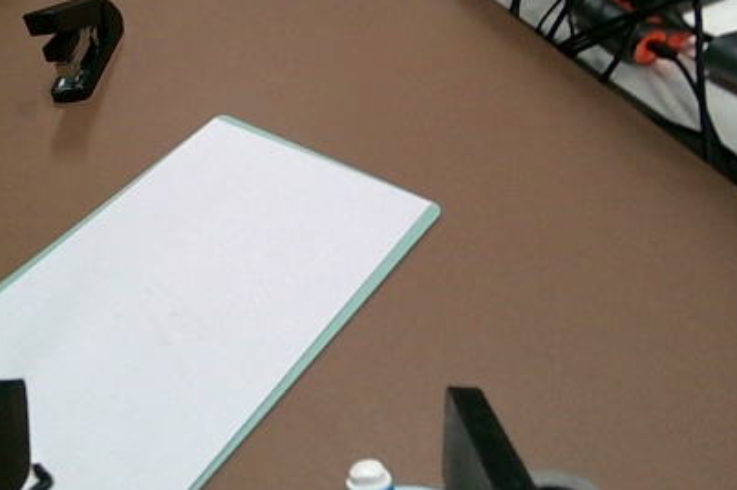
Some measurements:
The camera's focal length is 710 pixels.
Prompt: What left-right shift would put the TCP in line with the blue marker, in mm? Just the number. Use signs: + is right.
Response: 37

Prompt: How far do you have to raise or lower the gripper, in its own frame, to point straight at the blue marker, in mm? Just the number. Use signs: + is down.
Response: 60

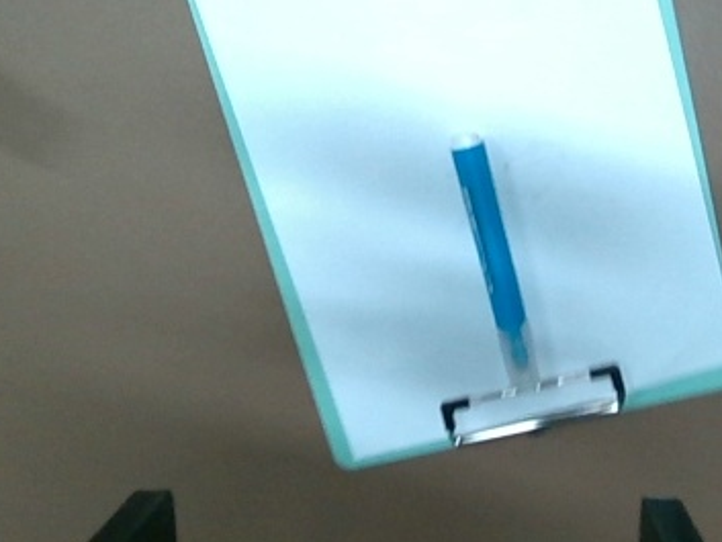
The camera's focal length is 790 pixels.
Prompt: What left-right shift would put the TCP in line with the blue marker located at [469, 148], in mm? Just the number. Use signs: + is right.
Response: 14

Prompt: How far do you have to raise or lower the gripper, in its own frame, to point straight at the blue marker, in mm? Just the number. Use signs: + is down.
Response: -73

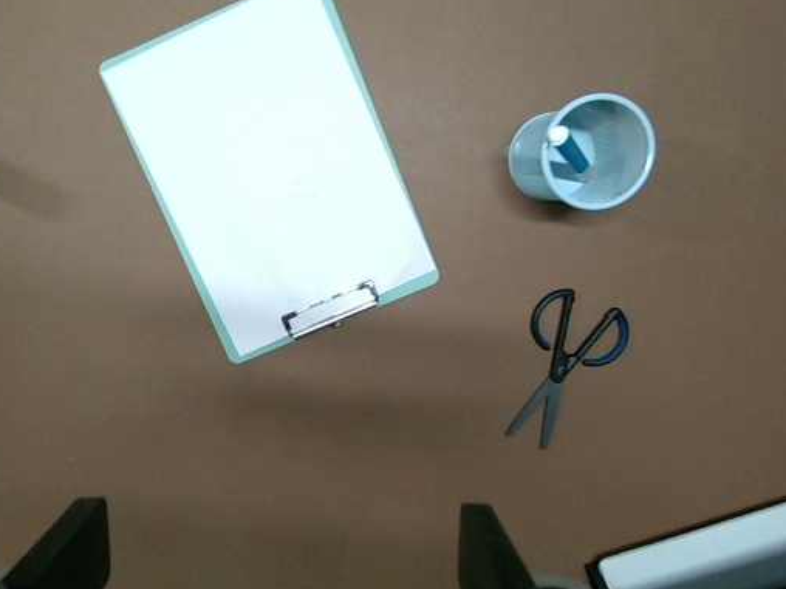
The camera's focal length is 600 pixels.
Prompt: What left-right shift would put the TCP in line with the blue marker, in mm? Just the number. Use signs: + is right.
Response: 188

Prompt: How far do you have to raise or lower the gripper, in its own frame, to point straight at the blue marker, in mm? Just the number. Positive means down.
Response: -147

